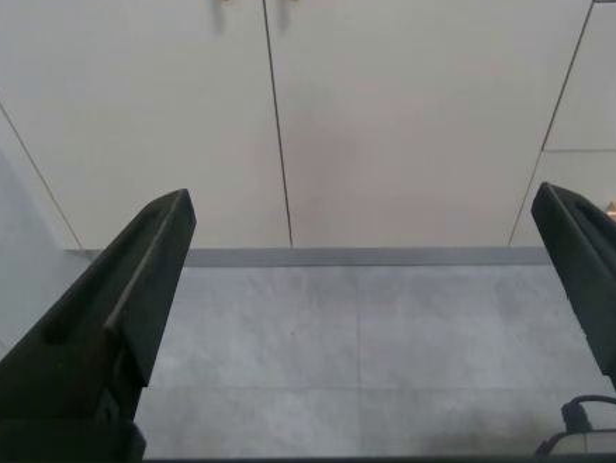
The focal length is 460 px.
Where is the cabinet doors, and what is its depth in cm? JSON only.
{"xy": [418, 90], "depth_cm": 66.0}
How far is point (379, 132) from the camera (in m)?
0.709
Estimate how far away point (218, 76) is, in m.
0.637
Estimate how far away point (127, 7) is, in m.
0.567
